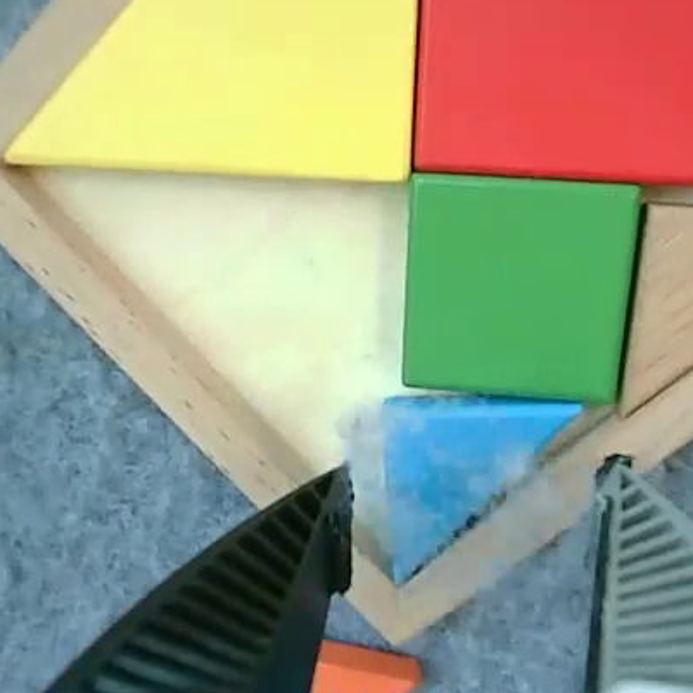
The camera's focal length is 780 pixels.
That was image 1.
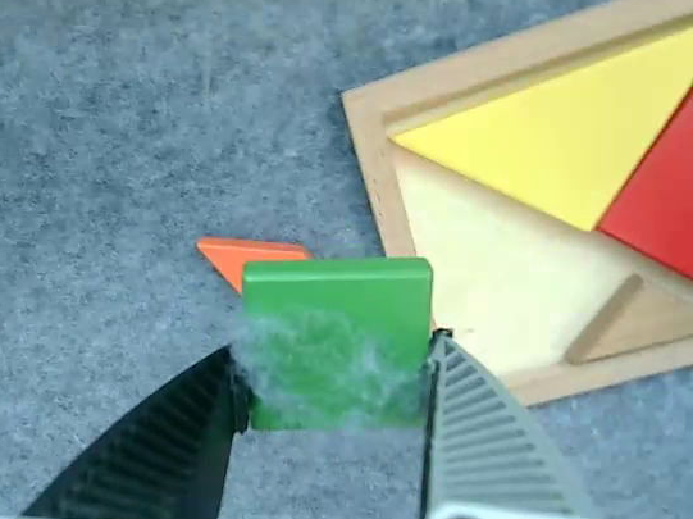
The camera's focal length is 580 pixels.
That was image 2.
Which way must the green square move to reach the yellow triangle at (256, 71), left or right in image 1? left
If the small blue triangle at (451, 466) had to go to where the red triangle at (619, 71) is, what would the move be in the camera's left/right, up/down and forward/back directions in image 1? right 23 millimetres, up 58 millimetres and back 15 millimetres
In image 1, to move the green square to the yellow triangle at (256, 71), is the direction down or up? up
